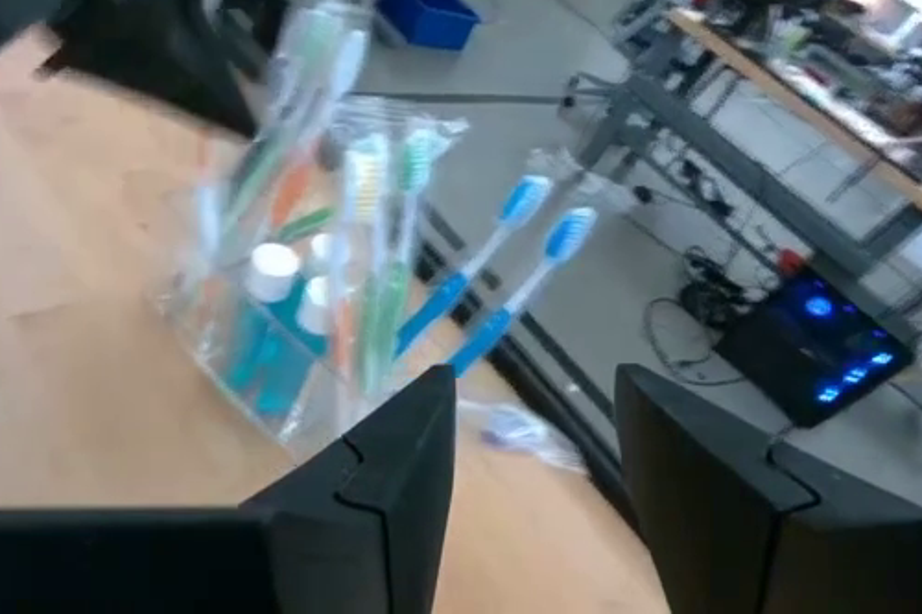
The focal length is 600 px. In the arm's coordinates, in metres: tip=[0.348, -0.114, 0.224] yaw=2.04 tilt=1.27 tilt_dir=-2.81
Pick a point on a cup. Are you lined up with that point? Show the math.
Cup: pixel (522, 434)
Going straight down, the gripper lands: below the picture
Offset right in the picture ≈ 0.121 m
Offset up in the picture ≈ 0.181 m
Picture right, in the arm's axes = (cos(yaw), sin(yaw)) = (cos(2.04), sin(2.04)) = (-0.452, 0.892)
Picture up, in the arm's axes = (-sin(yaw), cos(yaw)) = (-0.892, -0.452)
Move = offset right · picture right + offset up · picture up = 0.121 · (-0.452, 0.892) + 0.181 · (-0.892, -0.452) = (-0.216, 0.026) m
Target = tip + move = (0.348, -0.114) + (-0.216, 0.026) = (0.132, -0.088) m
Length of the move = √((-0.216)² + 0.026²) = 0.218 m
Lined up (within 0.02 m)? 0.218 ≥ 0.02, so no
